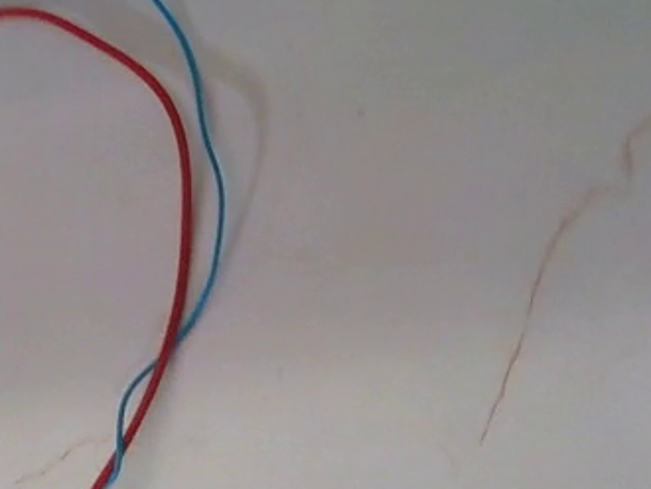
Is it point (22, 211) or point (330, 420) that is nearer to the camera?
point (330, 420)

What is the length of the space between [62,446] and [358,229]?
0.124 m

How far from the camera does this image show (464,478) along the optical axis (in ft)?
0.715

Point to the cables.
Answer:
(186, 227)

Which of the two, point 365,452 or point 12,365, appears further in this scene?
point 12,365

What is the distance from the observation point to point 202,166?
24.3cm

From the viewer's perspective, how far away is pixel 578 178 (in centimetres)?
21.6

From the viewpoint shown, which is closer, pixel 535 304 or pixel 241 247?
pixel 535 304

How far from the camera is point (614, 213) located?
0.213 m

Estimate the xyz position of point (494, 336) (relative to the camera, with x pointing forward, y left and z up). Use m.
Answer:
(0.218, -0.045, -0.025)

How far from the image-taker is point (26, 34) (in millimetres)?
262

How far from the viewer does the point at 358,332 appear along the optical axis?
228 mm

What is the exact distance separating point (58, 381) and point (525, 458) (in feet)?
0.490

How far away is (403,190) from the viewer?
0.227 meters

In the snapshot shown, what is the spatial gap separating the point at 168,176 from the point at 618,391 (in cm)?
14.3

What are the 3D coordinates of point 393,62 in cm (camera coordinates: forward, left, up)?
(23.0, -1.8, 5.1)

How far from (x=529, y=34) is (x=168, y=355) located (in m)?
0.138

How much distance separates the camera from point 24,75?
0.856ft
